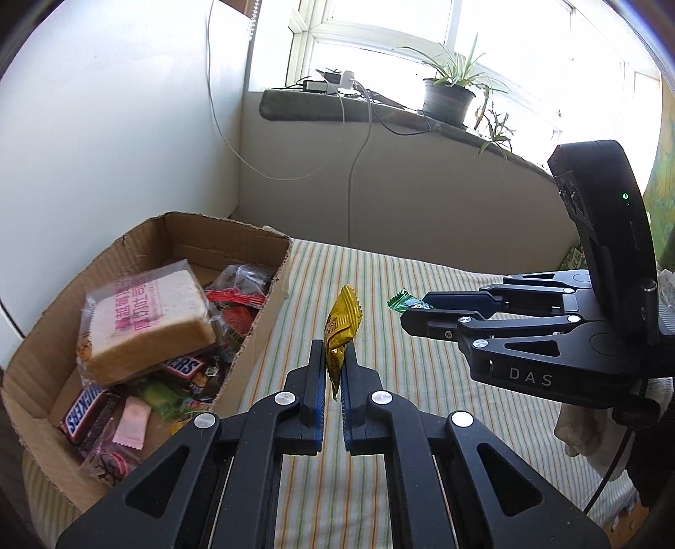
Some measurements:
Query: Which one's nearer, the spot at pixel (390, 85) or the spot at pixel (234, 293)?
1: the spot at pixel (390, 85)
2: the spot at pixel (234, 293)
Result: 2: the spot at pixel (234, 293)
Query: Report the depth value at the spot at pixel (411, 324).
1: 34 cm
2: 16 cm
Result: 2: 16 cm
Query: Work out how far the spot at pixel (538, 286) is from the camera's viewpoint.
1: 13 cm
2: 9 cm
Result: 1: 13 cm
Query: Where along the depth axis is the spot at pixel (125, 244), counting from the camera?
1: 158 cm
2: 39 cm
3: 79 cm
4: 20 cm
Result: 4: 20 cm
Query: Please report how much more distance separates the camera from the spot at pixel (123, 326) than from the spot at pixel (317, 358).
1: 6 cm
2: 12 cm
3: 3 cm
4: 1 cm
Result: 3: 3 cm
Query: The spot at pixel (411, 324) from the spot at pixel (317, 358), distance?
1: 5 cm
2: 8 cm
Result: 2: 8 cm
